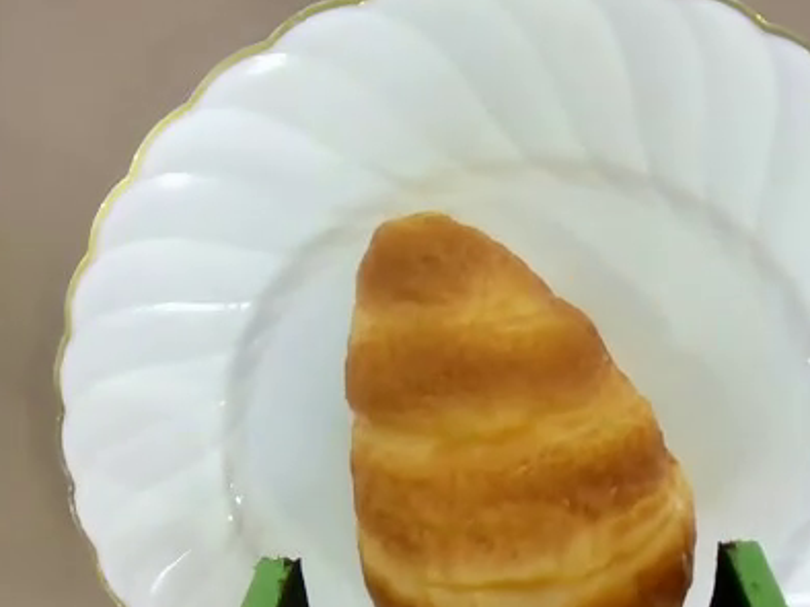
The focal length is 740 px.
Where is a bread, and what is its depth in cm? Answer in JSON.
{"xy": [523, 492], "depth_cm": 12.6}
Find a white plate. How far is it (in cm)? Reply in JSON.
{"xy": [691, 175], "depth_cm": 13.9}
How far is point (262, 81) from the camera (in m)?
0.13
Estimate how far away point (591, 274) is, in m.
0.15
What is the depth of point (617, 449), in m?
0.13
